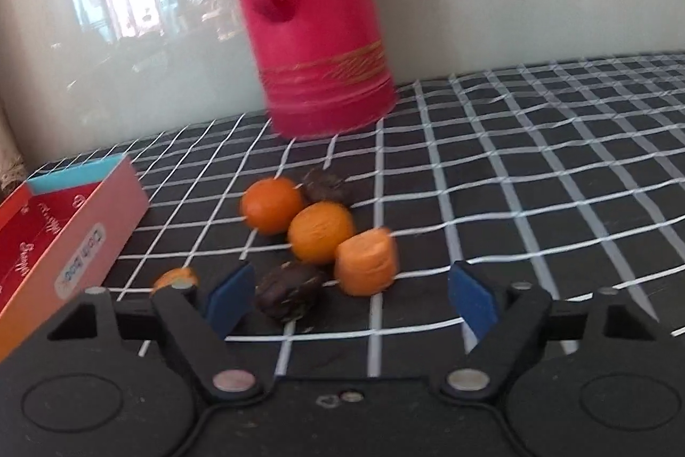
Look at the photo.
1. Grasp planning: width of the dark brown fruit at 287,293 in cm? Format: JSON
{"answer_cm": 3.1}
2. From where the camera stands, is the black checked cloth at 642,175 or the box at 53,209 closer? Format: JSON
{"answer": "black checked cloth"}
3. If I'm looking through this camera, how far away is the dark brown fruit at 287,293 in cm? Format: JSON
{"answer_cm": 19.4}
